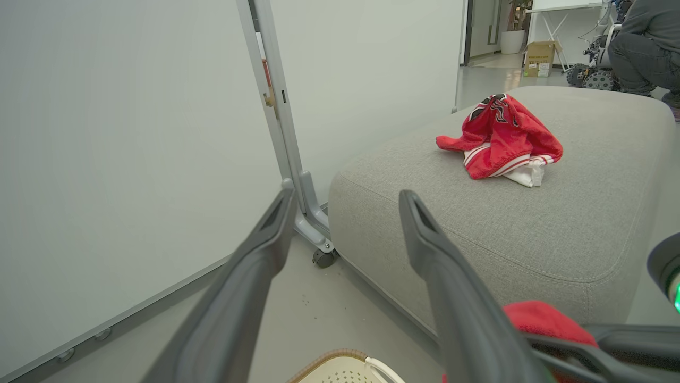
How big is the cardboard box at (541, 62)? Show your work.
Actual size ≈ 35.3 cm
Opposite edges: (540, 76), (544, 41)
Apparent size = √((544 − 540)² + (76 − 41)²) = 35 px
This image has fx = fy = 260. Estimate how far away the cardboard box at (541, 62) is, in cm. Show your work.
Distance from the camera = focal length × actual size / apparent size = 260 × 35.3 / 35 = 262.2 cm
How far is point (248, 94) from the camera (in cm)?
67.6
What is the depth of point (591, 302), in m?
0.293
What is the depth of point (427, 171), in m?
0.514
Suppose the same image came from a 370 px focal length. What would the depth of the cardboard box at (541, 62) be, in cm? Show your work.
Distance from the camera = focal length × actual size / apparent size = 370 × 35.3 / 35 = 373.2 cm
